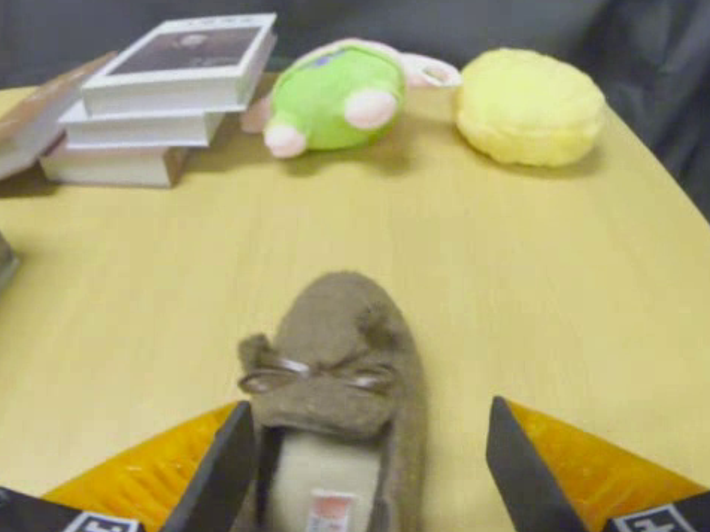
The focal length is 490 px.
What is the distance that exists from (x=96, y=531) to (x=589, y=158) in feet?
1.810

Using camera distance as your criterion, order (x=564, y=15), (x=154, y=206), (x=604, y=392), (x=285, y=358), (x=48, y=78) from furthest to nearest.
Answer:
(x=48, y=78) > (x=564, y=15) > (x=154, y=206) > (x=604, y=392) > (x=285, y=358)

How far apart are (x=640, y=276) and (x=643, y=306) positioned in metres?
0.038

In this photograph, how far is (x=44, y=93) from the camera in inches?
20.61

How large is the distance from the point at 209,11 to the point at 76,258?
2.001 feet

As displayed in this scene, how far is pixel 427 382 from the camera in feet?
0.987

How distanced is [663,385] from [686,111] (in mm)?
729

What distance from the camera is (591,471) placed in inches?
3.87

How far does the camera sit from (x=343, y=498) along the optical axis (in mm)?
205

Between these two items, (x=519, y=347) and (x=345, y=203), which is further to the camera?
(x=345, y=203)

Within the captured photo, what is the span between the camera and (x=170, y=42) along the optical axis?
509 mm

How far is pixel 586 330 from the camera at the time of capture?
32.7cm

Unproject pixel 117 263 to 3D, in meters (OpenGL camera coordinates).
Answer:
(-0.204, -0.001, -0.387)

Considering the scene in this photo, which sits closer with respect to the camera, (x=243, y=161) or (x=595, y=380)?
(x=595, y=380)

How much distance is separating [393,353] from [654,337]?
0.209 metres

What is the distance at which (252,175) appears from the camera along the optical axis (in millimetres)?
474

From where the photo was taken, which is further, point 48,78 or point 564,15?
point 48,78

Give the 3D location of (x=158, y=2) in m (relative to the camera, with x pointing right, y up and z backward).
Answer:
(-0.367, 0.537, -0.715)

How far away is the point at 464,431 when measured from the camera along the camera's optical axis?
27.2cm

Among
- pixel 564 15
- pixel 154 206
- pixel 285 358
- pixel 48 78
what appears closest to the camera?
pixel 285 358

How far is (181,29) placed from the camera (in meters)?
0.563

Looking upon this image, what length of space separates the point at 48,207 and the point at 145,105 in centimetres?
16.3

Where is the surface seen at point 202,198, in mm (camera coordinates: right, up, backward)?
(-146, 71, -447)
